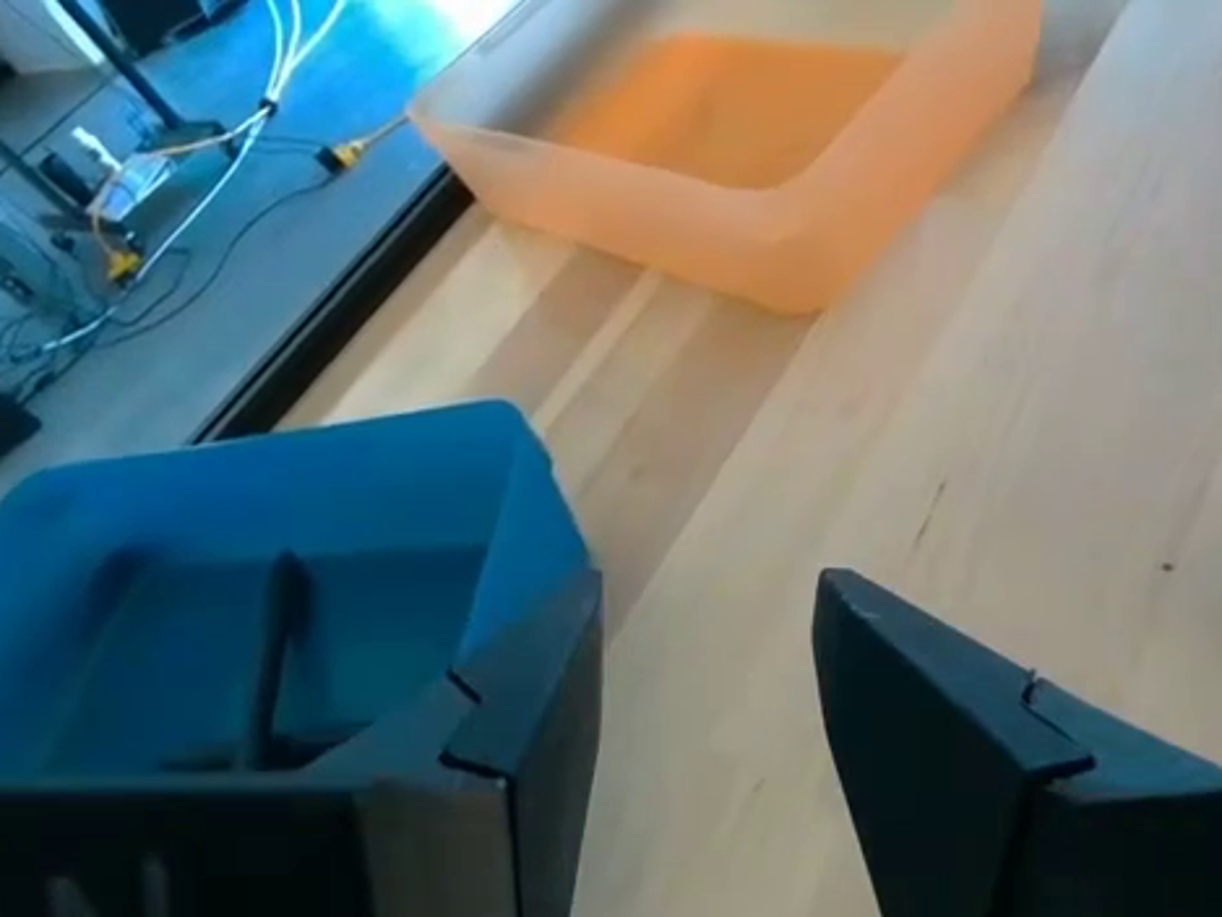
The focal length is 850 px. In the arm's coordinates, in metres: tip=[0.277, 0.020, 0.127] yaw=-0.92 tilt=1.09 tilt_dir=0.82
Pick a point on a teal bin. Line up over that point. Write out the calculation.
Teal bin: at (181, 626)
Spot straight below the gripper: (849, 906)
Error right in the image ~ -0.262 m
Error up in the image ~ 0.130 m
Image right, in the arm's axes = (cos(yaw), sin(yaw)) = (cos(-0.92), sin(-0.92)) = (0.606, -0.796)
Image up, in the arm's axes = (-sin(yaw), cos(yaw)) = (0.796, 0.606)
Move = error right * image right + error up * image up = -0.262 * (0.606, -0.796) + 0.130 * (0.796, 0.606) = (-0.055, 0.287) m
New position = tip + move = (0.277, 0.020) + (-0.055, 0.287) = (0.222, 0.307) m
Distance to move = sqrt((-0.055)**2 + 0.287**2) = 0.292 m
Lined up before the move (within 0.02 m)? 0.292 >= 0.02, so no
